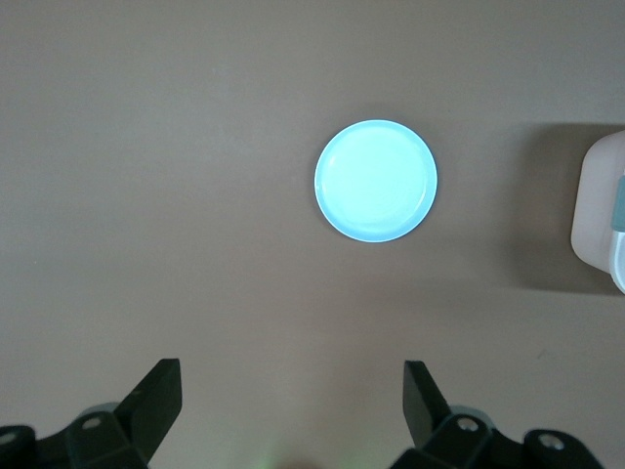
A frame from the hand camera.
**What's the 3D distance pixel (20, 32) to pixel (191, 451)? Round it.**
approx. 78 cm

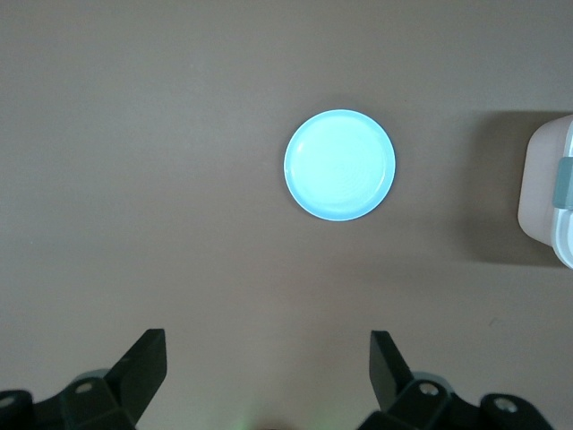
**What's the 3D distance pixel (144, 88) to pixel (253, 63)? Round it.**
approx. 20 cm

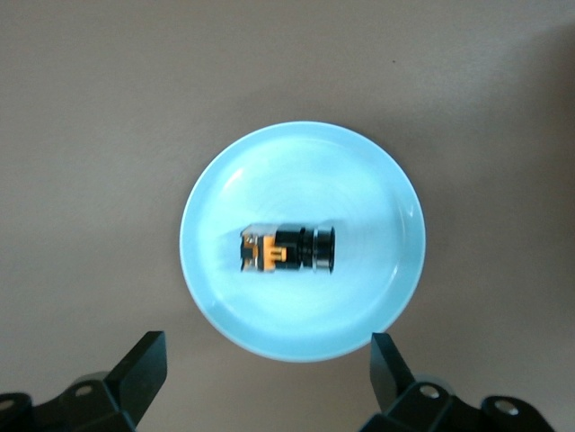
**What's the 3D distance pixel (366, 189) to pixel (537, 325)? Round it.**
approx. 20 cm

